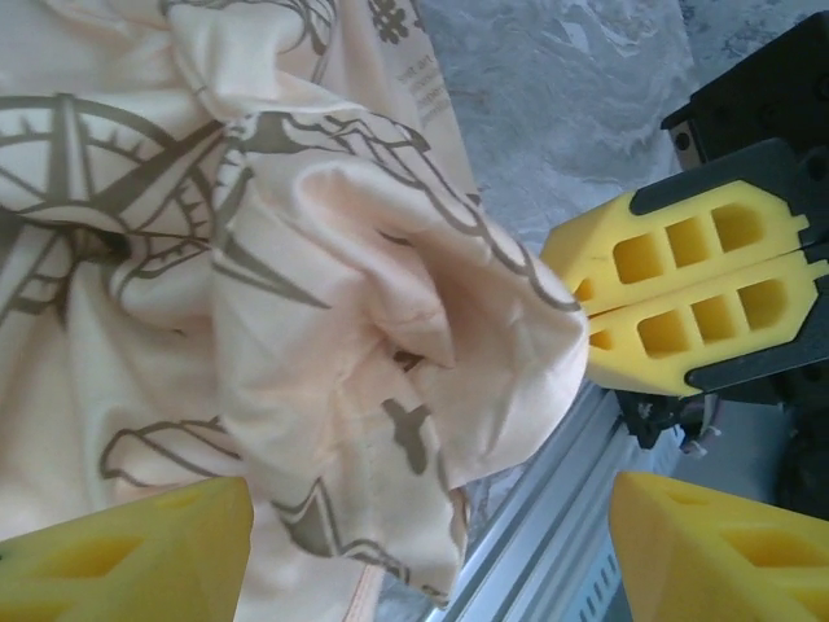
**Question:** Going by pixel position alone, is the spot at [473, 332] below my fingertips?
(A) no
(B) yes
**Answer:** A

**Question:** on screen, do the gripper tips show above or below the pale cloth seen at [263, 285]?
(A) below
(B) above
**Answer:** A

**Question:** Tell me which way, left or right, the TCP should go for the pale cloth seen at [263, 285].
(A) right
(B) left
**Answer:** B

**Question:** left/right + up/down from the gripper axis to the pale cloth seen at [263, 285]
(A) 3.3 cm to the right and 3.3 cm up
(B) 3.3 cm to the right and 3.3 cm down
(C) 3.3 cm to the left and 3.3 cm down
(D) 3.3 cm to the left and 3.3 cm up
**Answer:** D

